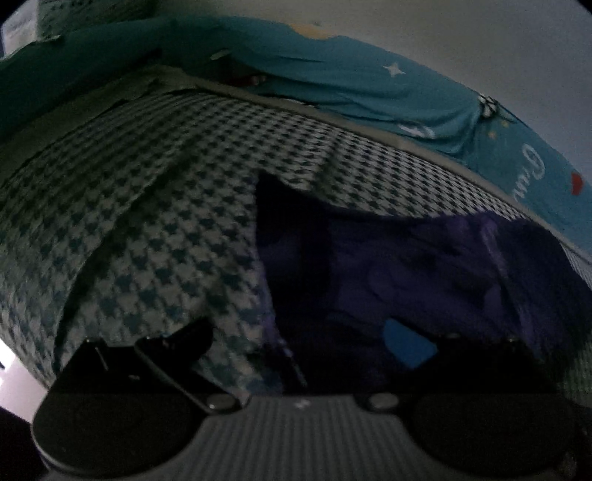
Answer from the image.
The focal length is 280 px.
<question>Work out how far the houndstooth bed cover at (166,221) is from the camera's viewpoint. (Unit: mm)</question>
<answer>I'd say 215 mm.</answer>
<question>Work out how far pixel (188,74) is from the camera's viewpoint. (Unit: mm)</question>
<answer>I'd say 456 mm.</answer>
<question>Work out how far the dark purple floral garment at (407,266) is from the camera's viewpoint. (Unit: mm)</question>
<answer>I'd say 238 mm.</answer>
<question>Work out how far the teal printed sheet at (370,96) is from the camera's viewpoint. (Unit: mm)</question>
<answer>I'd say 439 mm.</answer>
